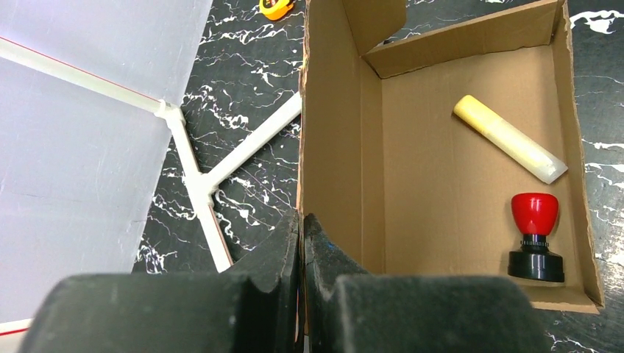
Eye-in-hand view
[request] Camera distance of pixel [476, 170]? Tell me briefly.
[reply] Pixel [476, 170] sits about 0.333 metres away.
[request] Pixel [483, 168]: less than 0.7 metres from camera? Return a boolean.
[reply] true
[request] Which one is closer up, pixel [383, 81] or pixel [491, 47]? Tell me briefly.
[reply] It's pixel [491, 47].
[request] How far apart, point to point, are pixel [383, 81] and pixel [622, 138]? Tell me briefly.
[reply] I get 0.237 metres.
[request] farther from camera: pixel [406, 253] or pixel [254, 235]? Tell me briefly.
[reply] Pixel [254, 235] lies farther out.
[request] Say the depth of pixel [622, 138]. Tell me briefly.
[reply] It's 0.280 metres away.
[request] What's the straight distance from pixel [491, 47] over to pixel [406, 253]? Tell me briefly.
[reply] approx 0.239 metres
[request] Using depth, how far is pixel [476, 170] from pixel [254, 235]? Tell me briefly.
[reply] 0.314 metres or so.
